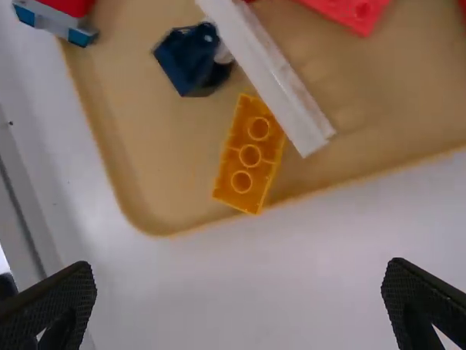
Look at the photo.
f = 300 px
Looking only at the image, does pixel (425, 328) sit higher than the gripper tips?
No.
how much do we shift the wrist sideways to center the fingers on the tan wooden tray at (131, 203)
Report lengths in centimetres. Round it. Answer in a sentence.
It comes to 8 centimetres left.
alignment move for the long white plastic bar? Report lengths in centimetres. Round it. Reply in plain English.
1 centimetre right and 5 centimetres up to line up with the long white plastic bar.
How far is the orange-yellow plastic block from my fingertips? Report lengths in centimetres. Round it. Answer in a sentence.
I'd put it at 9 centimetres.
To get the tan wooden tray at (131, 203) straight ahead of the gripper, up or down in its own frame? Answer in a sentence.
To aim directly at the tan wooden tray at (131, 203), the end effector must shift, in its own frame, down.
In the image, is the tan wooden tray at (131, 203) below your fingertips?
No.
